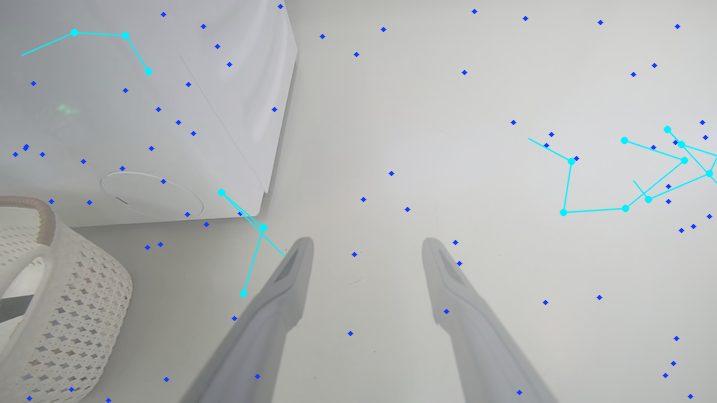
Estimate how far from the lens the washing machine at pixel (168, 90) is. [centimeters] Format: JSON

{"estimate_cm": 21.6}

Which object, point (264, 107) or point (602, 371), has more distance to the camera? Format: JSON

{"estimate": "point (264, 107)"}

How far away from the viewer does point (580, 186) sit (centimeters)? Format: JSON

{"estimate_cm": 34.6}

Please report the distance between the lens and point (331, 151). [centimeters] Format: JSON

{"estimate_cm": 43.3}

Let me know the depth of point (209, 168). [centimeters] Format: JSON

{"estimate_cm": 26.8}

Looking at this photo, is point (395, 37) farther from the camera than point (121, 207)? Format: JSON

{"estimate": true}

